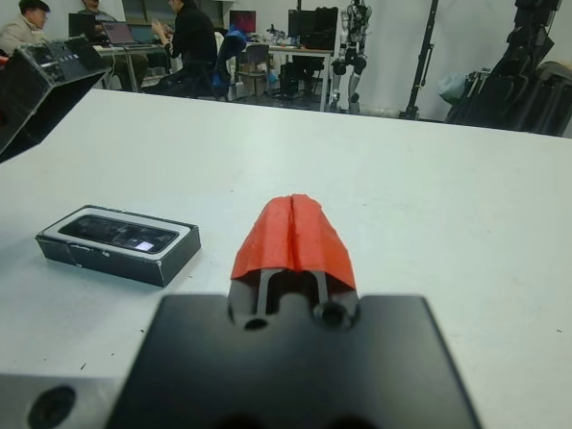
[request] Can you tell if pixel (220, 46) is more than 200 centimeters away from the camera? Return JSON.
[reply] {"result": true}
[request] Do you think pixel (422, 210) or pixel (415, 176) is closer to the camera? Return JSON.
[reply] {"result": "pixel (422, 210)"}
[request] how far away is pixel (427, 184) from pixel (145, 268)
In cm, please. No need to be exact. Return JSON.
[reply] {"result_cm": 32}
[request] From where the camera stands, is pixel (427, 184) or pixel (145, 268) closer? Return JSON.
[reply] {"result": "pixel (145, 268)"}
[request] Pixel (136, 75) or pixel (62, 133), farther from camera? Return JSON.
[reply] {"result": "pixel (136, 75)"}
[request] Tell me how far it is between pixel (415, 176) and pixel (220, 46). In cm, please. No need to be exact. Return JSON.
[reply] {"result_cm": 302}
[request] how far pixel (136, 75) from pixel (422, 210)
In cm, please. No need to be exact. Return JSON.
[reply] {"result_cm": 375}
